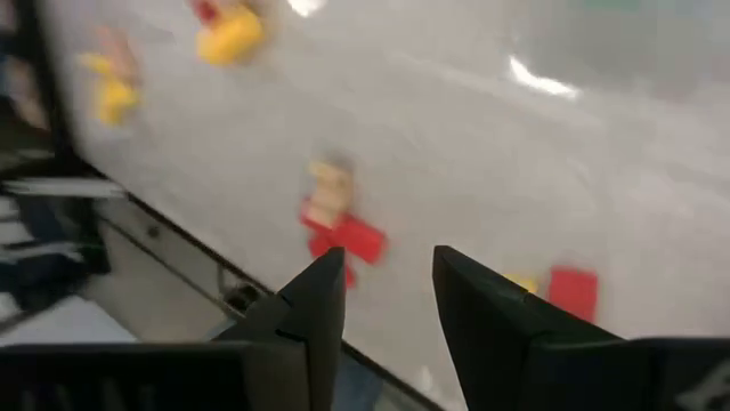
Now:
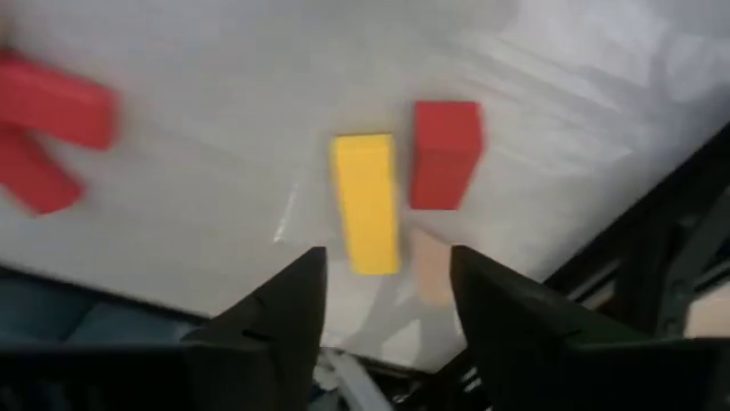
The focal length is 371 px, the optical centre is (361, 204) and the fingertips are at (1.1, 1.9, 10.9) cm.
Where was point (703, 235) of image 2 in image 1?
out of view
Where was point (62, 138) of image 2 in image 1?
[356, 255]
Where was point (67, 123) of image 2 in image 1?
[363, 250]
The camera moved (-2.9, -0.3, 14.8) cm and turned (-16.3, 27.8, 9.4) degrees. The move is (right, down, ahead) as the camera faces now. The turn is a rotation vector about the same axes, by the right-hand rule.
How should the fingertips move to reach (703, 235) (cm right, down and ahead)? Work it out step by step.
Same point in image 1: out of view, so can't triangulate
Estimated depth ~ 18.0 cm
Right of the camera ~ 16.8 cm
Down from the camera ~ 1.6 cm
Offset = (right, down, depth) - fingertips = (16.8, 1.6, 18.0) - (1.1, 1.9, 10.9) = (15.7, -0.3, 7.1) cm
Between the fingers? no
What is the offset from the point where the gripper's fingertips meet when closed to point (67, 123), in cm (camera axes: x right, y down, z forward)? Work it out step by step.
Same point in image 1: (363, 250)
Lens distortion: small
With the camera's turn undone = (363, 250) rotated by (16.3, -27.8, -9.4) degrees = (166, 157)
Shift in x = 166 - 67 = 99 px
Pixels from centre = 166 - 361 = -195 px
Depth = (focal length * move right - pixels from centre * move ahead) / shift = (371 * (-2.9) - (-195) * 14.8) / 99 = (-1075.9 - (-2886)) / 99 = 1810.1 / 99 = 18.3 cm
Right of the camera ~ -14.7 cm
Down from the camera ~ -4.0 cm
Offset = (right, down, depth) - fingertips = (-14.7, -4.0, 18.3) - (1.1, 1.9, 10.9) = (-15.8, -5.9, 7.4) cm
Between the fingers? no
